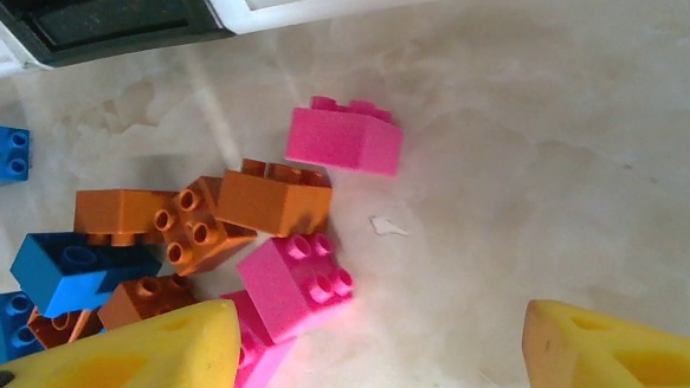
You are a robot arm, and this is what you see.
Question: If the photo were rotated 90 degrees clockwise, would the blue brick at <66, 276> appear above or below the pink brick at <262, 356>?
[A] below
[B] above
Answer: B

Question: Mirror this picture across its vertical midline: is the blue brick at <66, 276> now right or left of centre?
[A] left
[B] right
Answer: B

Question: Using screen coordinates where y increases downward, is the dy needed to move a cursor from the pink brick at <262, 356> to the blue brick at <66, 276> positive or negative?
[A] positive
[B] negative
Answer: B

